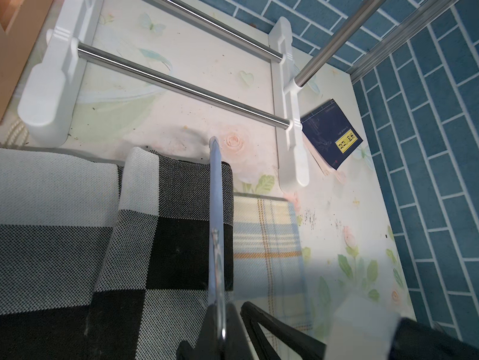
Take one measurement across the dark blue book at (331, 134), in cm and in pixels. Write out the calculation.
Physical span: about 13.3 cm
Edges: (314, 109), (347, 156)
Span in pixels = sqrt((347 - 314)^2 + (156 - 109)^2) = 57 px
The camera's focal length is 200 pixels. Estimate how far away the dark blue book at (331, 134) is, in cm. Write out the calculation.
Depth = focal length * physical span / span in pixels = 200 * 13.3 / 57 = 46.7 cm
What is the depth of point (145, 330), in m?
0.204
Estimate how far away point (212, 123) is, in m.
0.350
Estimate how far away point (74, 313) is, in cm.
19.4
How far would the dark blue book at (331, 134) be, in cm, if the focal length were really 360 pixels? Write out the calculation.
Depth = focal length * physical span / span in pixels = 360 * 13.3 / 57 = 84.0 cm
